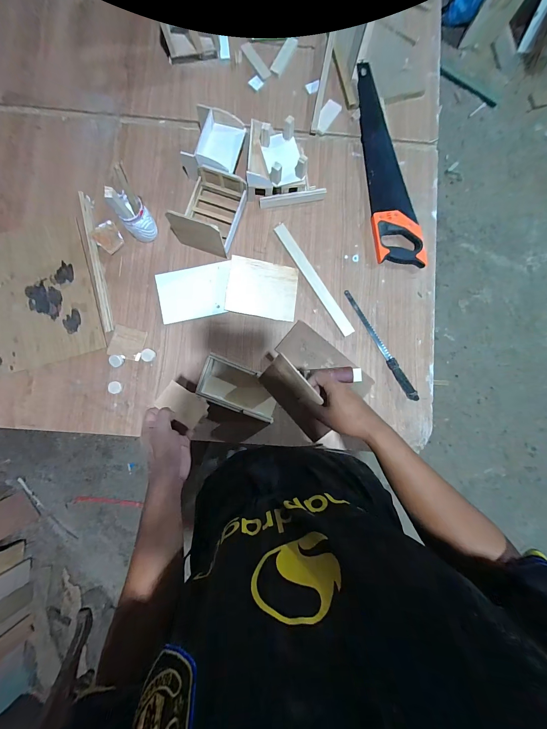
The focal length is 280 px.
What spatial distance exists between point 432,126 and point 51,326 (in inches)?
41.38

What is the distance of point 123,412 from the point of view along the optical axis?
0.649m

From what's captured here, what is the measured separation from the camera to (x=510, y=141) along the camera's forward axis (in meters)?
1.489

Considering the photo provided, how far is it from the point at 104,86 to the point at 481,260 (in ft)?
5.601

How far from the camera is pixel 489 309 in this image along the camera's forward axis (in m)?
1.418

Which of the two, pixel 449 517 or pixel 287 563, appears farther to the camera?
pixel 449 517

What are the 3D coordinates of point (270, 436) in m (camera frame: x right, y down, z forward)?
(-0.007, 0.168, 0.662)

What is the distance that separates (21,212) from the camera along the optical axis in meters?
0.683

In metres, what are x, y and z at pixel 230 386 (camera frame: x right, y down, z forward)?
(-0.099, 0.052, 0.659)

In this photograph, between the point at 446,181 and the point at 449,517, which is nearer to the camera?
the point at 449,517

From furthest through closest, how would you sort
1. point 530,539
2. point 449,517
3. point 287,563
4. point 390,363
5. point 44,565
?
point 530,539 → point 44,565 → point 390,363 → point 449,517 → point 287,563

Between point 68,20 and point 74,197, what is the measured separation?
1.577ft

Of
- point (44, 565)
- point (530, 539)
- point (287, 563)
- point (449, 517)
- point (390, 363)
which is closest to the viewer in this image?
point (287, 563)

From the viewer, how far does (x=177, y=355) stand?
667mm

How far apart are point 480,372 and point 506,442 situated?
14.36 inches

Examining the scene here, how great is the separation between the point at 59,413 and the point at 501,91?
246.9 cm

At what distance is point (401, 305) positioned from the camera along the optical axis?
2.265 feet

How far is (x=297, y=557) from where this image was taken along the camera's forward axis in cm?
26.4

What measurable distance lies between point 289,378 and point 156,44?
93.3cm

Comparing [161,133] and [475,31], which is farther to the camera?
[475,31]

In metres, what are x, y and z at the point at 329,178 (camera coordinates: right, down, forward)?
(0.142, -0.472, 0.714)

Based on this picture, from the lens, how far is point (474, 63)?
4.897ft

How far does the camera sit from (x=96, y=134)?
27.70 inches
